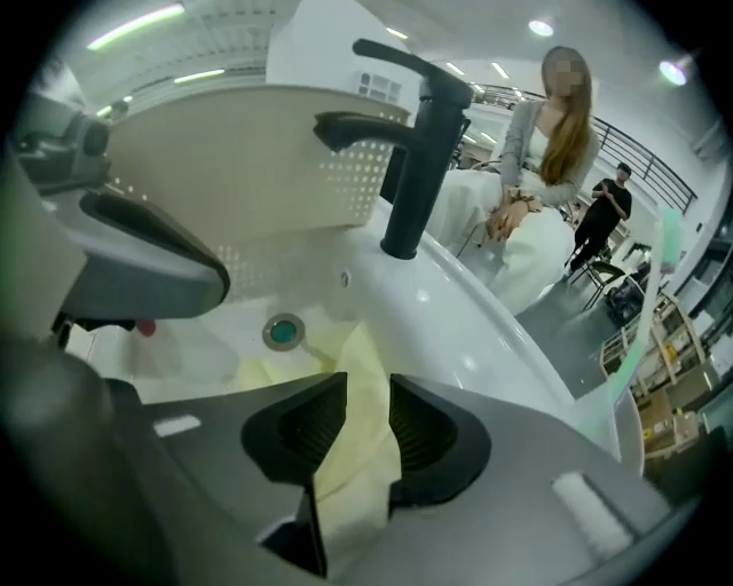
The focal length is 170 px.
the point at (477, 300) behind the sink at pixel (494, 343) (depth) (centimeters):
3.0
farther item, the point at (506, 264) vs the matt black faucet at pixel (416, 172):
point at (506, 264)
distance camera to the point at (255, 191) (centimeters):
12.6
